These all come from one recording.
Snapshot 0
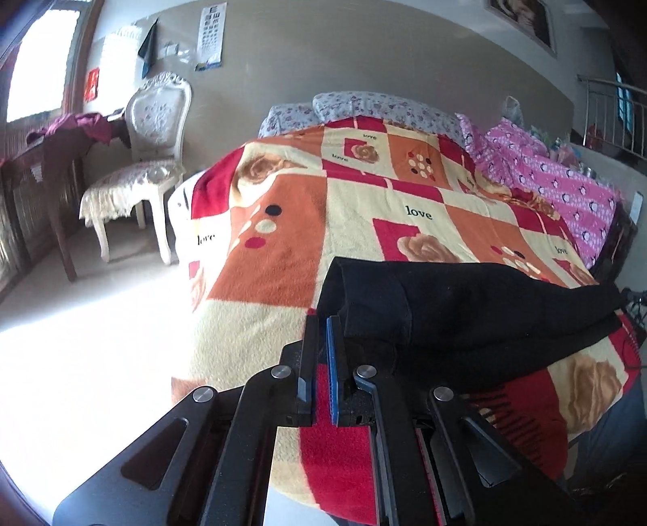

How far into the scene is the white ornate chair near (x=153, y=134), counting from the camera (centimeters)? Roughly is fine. 108
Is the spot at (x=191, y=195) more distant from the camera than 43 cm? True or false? True
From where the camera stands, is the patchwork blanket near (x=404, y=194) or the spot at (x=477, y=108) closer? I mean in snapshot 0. patchwork blanket near (x=404, y=194)
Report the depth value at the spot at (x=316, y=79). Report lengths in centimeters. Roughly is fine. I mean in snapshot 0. 116
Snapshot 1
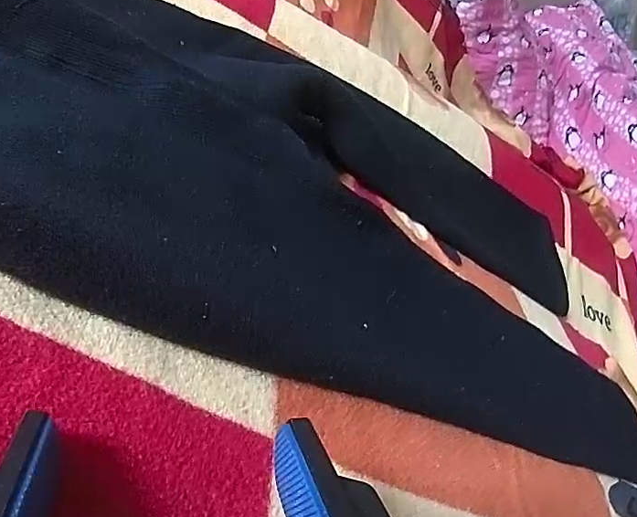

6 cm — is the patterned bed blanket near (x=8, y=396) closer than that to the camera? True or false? False
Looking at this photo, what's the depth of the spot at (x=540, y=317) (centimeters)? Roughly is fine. 44
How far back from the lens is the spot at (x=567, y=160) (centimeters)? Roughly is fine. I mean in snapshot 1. 120
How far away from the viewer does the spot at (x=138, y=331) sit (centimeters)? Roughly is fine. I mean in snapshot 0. 81
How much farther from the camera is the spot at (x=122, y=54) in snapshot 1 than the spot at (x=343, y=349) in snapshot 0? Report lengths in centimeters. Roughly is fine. 14
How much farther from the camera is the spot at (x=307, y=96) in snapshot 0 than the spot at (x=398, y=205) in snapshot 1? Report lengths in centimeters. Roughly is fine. 84
